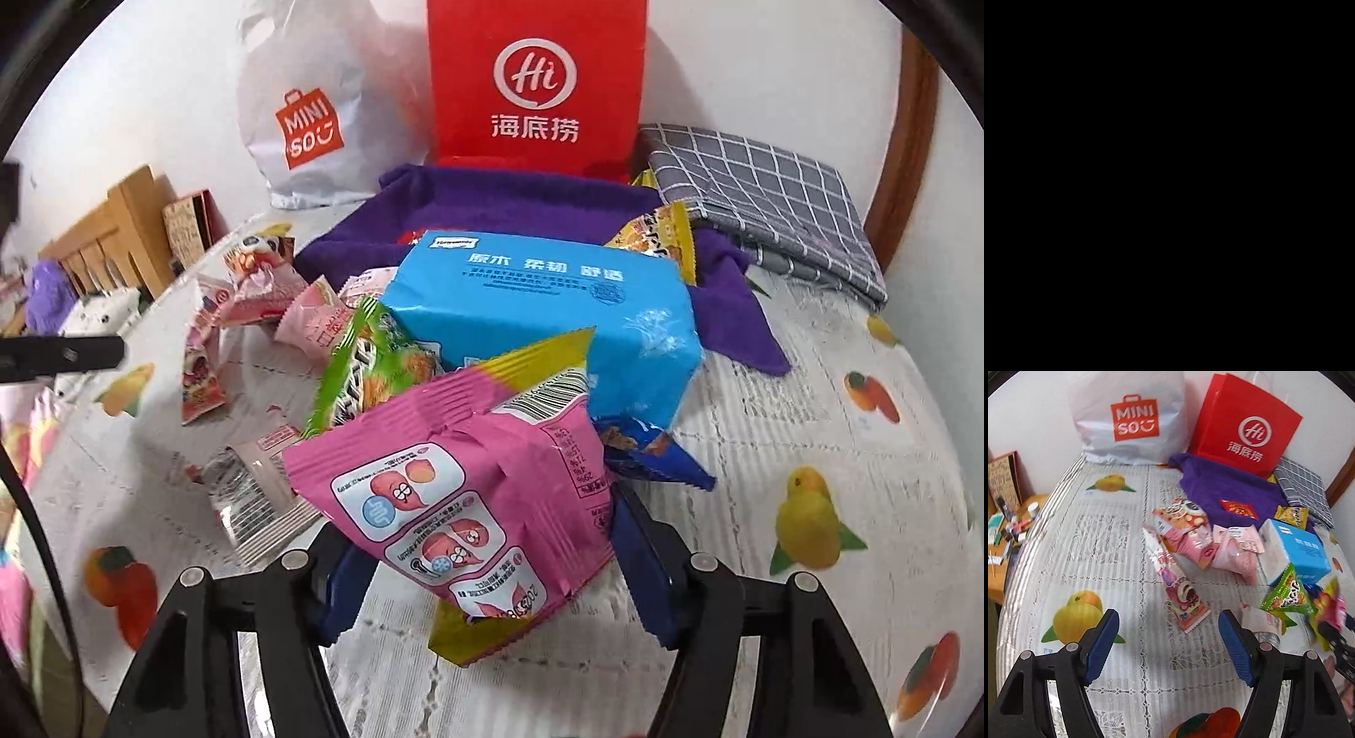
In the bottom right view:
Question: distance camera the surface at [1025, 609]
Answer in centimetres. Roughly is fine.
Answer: Roughly 14 centimetres

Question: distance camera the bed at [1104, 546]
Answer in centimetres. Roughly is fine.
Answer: Roughly 21 centimetres

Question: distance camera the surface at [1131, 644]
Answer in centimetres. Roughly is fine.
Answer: Roughly 15 centimetres

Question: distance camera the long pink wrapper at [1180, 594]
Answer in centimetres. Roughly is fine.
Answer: Roughly 17 centimetres

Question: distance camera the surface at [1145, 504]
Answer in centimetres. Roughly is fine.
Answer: Roughly 27 centimetres

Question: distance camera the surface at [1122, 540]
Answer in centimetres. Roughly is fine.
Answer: Roughly 22 centimetres

